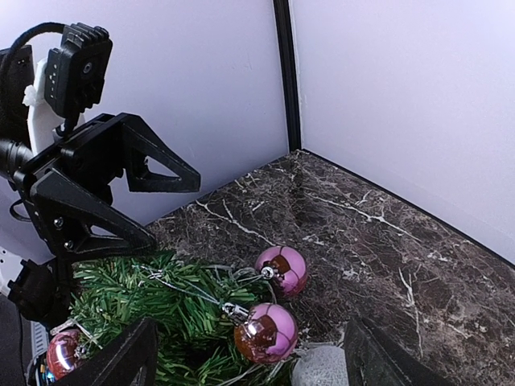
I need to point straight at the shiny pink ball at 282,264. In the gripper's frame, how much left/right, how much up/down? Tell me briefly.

Go 0.025 m right and 0.060 m down.

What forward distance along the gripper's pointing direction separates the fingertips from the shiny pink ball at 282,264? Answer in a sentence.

The remaining forward travel before the fingers are even with the shiny pink ball at 282,264 is 0.112 m.

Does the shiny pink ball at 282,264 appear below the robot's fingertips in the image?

No.

